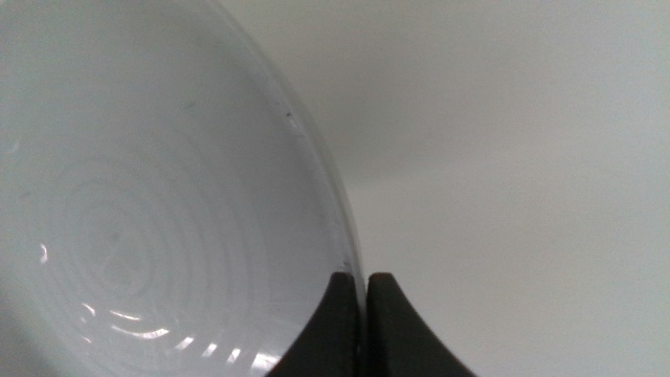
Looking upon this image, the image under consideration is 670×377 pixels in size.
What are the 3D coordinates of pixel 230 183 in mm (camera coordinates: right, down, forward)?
(-29, -1, 133)

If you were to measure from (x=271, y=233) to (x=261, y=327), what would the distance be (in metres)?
0.030

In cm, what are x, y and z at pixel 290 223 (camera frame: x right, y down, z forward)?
(-1.2, 1.0, 13.1)

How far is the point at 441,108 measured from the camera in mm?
214

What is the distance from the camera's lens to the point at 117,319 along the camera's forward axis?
0.155 meters

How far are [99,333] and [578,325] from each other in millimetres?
199

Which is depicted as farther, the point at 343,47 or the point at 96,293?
the point at 343,47

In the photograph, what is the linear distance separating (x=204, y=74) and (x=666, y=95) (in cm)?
18.1

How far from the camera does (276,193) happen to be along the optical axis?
13.0cm

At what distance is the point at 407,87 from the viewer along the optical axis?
0.215 meters

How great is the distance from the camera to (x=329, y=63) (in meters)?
0.222

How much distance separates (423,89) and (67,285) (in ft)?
0.524

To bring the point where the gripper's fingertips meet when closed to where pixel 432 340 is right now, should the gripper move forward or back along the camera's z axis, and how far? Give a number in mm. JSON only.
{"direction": "back", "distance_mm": 34}

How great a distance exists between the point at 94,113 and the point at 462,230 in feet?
0.523

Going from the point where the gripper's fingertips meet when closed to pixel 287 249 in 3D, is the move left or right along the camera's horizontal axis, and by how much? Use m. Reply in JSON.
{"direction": "left", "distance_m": 0.020}

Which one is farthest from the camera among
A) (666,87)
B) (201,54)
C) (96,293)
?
(666,87)

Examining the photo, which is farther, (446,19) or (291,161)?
(446,19)

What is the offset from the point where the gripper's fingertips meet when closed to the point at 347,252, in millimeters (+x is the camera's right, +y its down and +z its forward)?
(-1, -1, 104)

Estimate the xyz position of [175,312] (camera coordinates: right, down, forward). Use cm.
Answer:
(-5.0, 3.9, 14.8)

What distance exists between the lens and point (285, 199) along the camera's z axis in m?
0.130

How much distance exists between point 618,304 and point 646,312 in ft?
0.040

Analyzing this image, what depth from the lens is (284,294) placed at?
0.136m

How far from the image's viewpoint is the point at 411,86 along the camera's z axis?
0.215 meters

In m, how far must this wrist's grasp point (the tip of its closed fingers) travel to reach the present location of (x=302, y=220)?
0.030

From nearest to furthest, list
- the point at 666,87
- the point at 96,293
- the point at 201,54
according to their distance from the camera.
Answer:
1. the point at 201,54
2. the point at 96,293
3. the point at 666,87

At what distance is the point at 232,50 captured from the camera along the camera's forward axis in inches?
8.85
